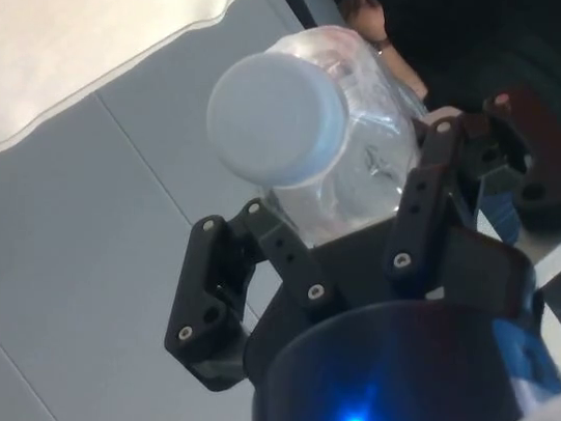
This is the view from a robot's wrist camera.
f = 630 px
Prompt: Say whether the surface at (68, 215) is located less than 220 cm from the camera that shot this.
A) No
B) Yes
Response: B

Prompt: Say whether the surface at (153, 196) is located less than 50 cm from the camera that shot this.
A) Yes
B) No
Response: B

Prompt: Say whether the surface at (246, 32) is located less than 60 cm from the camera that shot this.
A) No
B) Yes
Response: A

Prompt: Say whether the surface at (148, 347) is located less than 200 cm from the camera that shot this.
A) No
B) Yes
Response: B

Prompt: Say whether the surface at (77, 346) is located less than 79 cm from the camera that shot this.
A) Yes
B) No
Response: B

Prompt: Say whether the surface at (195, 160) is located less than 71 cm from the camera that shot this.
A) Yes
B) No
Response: B

